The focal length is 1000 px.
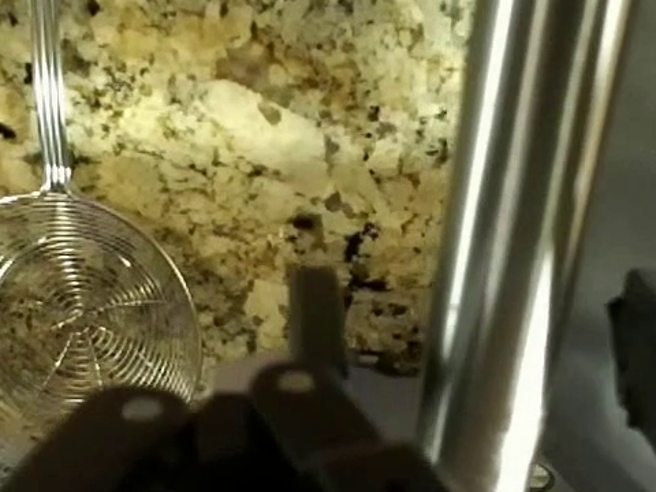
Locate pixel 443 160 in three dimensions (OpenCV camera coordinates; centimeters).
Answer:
(5.2, -3.8, 45.3)

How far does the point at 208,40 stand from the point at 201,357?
16.8 cm

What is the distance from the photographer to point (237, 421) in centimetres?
12.3

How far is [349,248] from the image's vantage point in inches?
18.79

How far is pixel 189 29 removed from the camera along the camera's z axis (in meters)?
0.423

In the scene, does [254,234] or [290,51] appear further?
[254,234]

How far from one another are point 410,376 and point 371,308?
1.79 inches

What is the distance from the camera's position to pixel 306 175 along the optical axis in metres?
0.458

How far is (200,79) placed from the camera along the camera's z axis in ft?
1.427

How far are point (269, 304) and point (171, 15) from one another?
151 millimetres

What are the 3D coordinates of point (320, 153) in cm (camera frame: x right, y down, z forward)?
(-0.4, -4.2, 45.2)

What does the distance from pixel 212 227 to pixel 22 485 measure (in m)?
0.373

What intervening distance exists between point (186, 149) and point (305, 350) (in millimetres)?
328

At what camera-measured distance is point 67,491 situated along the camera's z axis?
101mm

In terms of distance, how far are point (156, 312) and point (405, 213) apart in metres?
0.133

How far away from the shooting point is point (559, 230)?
130mm

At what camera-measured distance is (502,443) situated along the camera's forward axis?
0.486ft

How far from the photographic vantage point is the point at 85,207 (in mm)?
464

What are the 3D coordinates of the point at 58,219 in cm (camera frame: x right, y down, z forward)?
(-12.7, -1.2, 46.9)

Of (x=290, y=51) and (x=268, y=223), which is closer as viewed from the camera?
(x=290, y=51)
